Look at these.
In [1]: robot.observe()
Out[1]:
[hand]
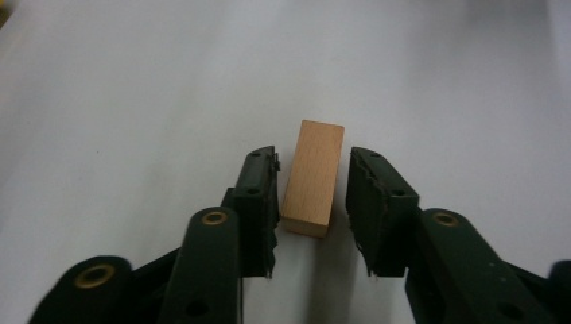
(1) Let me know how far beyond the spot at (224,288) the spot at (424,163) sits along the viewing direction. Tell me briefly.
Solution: 0.070 m behind.
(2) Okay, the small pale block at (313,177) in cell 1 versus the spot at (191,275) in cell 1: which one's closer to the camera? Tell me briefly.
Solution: the spot at (191,275) in cell 1
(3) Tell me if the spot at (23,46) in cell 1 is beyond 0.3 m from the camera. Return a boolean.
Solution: False
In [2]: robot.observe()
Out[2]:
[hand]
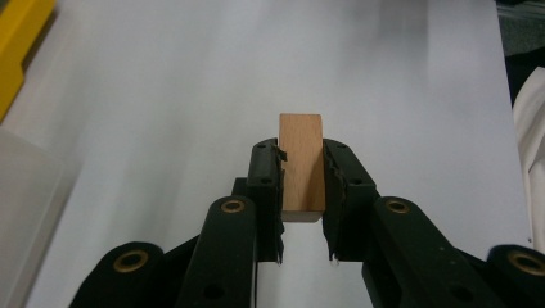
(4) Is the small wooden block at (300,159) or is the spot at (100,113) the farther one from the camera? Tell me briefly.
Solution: That's the spot at (100,113).
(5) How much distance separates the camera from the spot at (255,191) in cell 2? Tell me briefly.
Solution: Estimated at 0.072 m.
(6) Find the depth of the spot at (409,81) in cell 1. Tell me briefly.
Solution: 0.137 m from the camera.
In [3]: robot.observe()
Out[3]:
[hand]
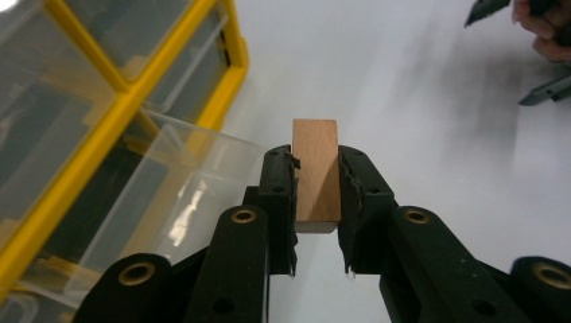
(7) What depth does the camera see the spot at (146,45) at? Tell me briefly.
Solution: The depth is 0.189 m.
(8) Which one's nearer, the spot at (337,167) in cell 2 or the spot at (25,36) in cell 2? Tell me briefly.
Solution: The spot at (337,167) in cell 2.
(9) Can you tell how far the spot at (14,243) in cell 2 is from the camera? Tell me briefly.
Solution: 0.162 m or so.
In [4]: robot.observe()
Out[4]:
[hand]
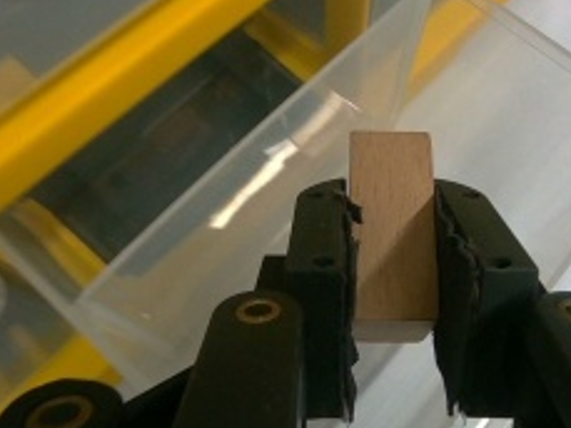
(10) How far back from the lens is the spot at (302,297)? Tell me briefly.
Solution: That's 0.074 m.
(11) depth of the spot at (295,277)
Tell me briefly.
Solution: About 0.074 m from the camera.
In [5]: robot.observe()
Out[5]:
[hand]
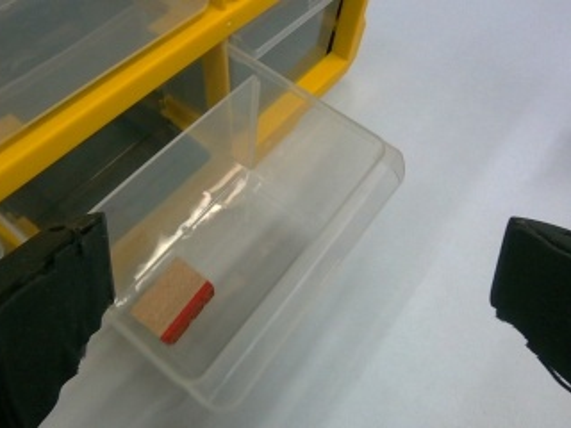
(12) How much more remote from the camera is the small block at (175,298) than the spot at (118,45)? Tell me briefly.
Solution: 0.052 m.
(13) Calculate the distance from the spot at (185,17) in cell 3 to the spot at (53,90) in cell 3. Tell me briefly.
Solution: About 0.109 m apart.
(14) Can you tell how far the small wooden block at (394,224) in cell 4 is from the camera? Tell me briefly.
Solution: It's 0.092 m away.
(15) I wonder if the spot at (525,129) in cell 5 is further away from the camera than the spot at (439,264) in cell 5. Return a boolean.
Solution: True
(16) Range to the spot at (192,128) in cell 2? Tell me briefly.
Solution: Depth: 0.190 m.
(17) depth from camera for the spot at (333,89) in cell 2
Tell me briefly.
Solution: I'd estimate 0.202 m.
